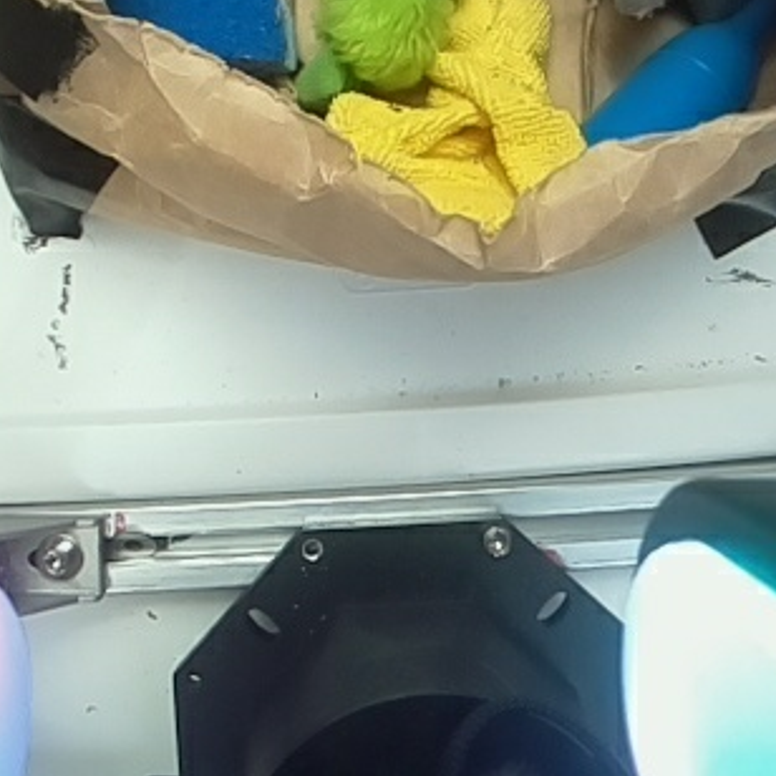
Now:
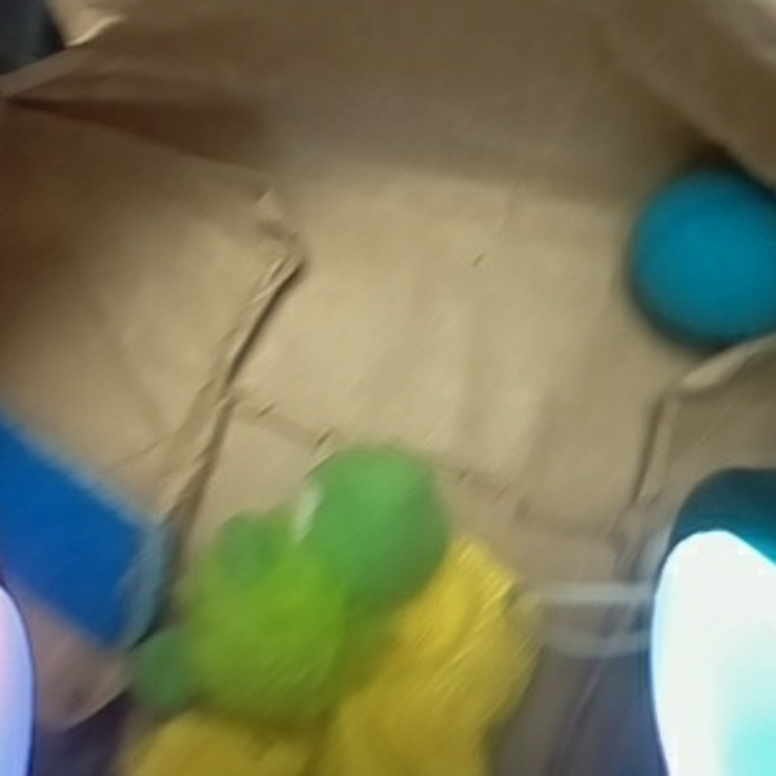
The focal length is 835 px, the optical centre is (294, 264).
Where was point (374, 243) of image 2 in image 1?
out of view
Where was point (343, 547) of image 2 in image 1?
out of view
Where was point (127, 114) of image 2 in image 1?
out of view
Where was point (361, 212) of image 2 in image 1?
out of view
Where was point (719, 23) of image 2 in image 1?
out of view
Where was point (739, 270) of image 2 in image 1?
out of view
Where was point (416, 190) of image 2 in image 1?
out of view
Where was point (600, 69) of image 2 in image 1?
out of view
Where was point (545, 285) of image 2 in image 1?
out of view
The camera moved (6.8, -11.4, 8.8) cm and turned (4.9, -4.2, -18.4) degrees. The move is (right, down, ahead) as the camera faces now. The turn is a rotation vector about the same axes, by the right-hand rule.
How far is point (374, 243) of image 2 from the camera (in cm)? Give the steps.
Match in image 1: out of view, so can't triangulate
Estimated depth: about 21.8 cm
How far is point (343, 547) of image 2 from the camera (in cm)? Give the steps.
Match in image 1: out of view, so can't triangulate
Estimated depth: about 16.5 cm
